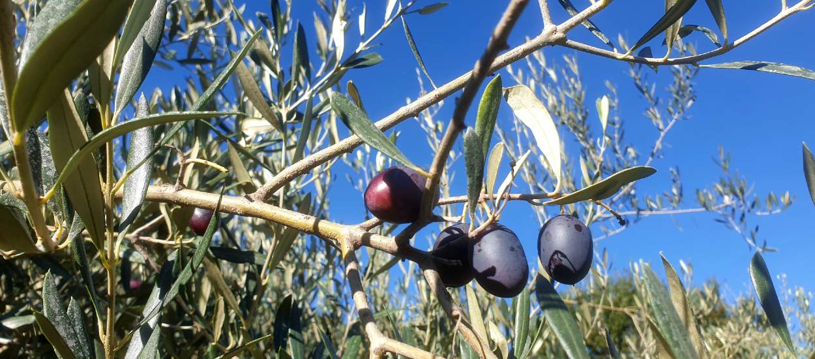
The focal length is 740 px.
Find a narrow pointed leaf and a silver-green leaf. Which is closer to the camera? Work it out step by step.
Narrow pointed leaf: pixel (126, 130), depth: about 17.2 cm
Silver-green leaf: pixel (368, 130), depth: about 20.0 cm
Compare the depths: 17.2 < 20.0
Answer: narrow pointed leaf
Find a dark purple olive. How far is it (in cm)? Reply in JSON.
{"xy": [499, 261], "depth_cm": 23.2}
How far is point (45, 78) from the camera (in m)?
0.158
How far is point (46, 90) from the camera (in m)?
0.160
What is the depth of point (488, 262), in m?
0.232
